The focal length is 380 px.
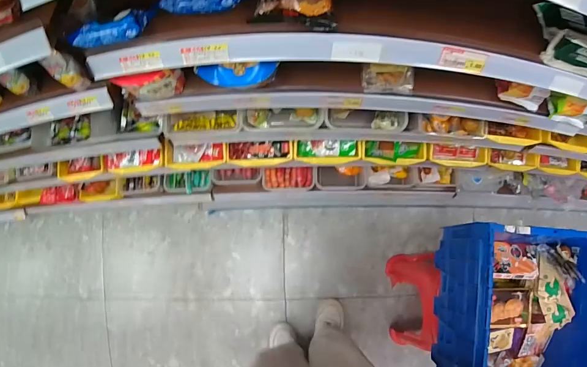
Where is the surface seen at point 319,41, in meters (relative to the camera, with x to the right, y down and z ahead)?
(0.028, -0.187, 0.470)

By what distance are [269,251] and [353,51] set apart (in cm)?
111.0

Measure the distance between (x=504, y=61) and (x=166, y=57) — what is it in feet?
1.551

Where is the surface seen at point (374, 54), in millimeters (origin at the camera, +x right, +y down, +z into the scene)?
(101, -175, 479)

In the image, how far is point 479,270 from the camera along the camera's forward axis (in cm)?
70.6

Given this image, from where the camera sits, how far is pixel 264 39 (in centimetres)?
46.9

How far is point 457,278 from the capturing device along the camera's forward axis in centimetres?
80.1

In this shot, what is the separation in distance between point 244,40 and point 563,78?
0.481m

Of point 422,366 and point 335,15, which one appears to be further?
point 422,366

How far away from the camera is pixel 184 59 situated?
48.5 centimetres

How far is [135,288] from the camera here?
1.437 metres

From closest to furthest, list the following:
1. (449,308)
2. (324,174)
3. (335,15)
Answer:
(335,15) < (449,308) < (324,174)

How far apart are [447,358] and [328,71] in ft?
2.287

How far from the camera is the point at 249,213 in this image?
1.496m

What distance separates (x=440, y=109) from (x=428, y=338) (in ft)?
2.707

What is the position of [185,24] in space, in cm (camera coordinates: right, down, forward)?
(-14.6, -21.1, 45.1)

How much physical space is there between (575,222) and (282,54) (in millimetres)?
1801

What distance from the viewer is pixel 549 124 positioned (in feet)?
2.097

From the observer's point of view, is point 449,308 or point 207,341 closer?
point 449,308

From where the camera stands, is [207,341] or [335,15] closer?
[335,15]

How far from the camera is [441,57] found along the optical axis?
1.557ft

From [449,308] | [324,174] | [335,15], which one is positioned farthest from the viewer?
[324,174]

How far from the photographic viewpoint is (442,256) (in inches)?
34.57
